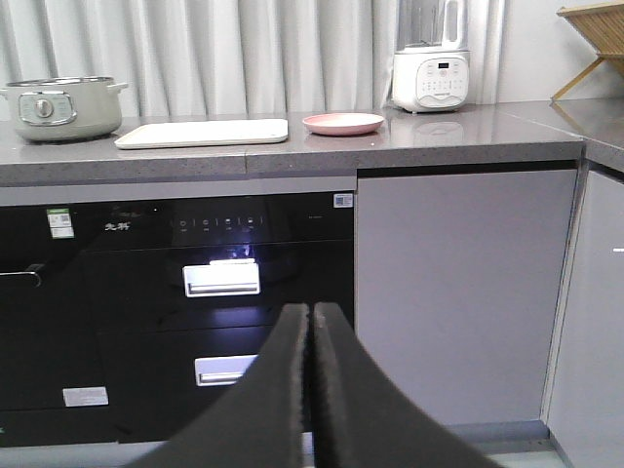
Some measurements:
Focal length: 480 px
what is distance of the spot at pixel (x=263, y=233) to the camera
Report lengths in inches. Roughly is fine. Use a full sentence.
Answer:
The spot at pixel (x=263, y=233) has a depth from the camera of 42 inches.
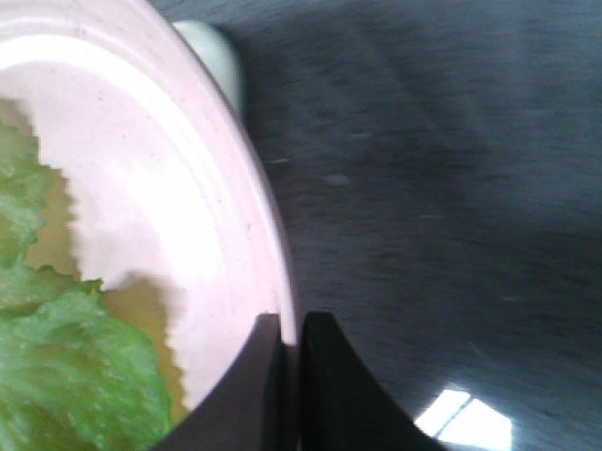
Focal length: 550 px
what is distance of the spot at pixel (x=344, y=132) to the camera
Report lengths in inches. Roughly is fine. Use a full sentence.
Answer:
The spot at pixel (x=344, y=132) has a depth from the camera of 10 inches.
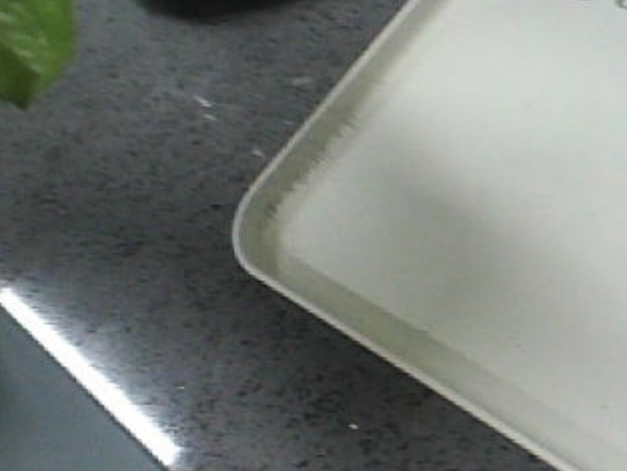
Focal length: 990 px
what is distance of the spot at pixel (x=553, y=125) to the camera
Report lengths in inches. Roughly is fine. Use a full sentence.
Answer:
The spot at pixel (x=553, y=125) has a depth from the camera of 15 inches.
